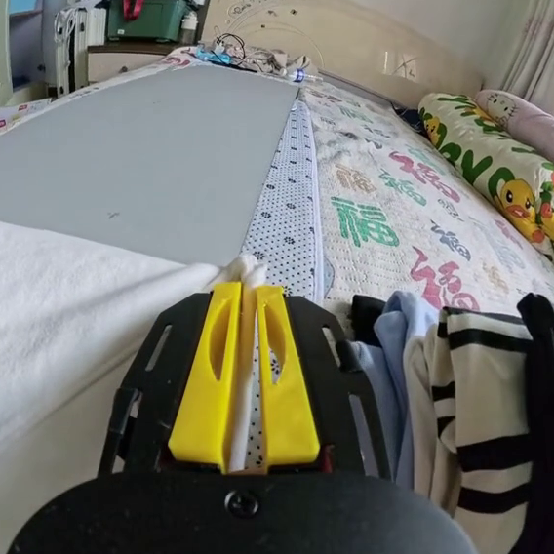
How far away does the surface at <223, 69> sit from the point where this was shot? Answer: 969 millimeters
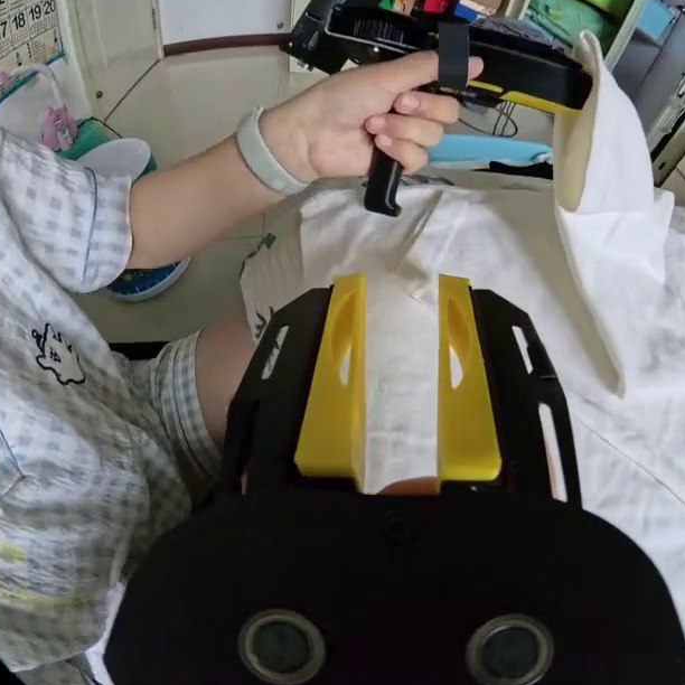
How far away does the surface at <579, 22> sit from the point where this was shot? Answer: 794 millimeters
